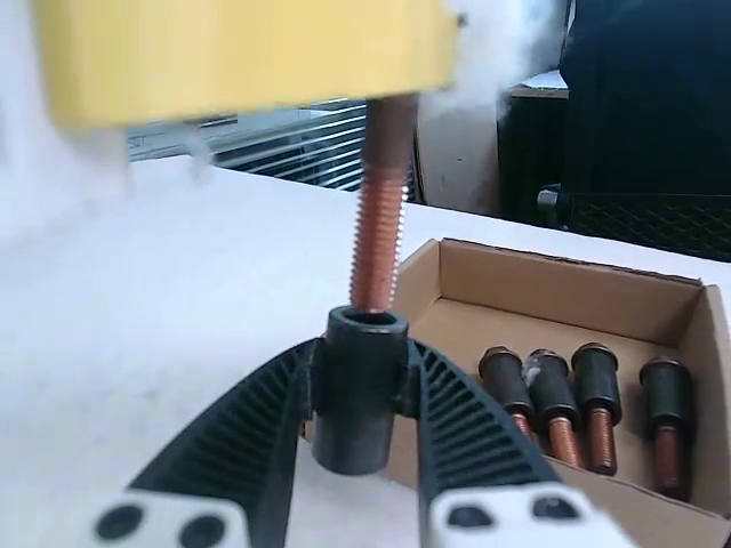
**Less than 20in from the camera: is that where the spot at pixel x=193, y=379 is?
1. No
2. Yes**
2.

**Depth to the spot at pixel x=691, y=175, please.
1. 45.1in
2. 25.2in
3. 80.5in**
2.

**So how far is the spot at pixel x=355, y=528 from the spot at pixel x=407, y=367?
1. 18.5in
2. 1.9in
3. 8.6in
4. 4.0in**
4.

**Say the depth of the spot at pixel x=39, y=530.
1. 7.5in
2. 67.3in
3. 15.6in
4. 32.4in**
1.

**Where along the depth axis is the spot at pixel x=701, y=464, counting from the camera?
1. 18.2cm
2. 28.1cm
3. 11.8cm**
1.

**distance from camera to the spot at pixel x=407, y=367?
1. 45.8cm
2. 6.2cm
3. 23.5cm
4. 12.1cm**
4.

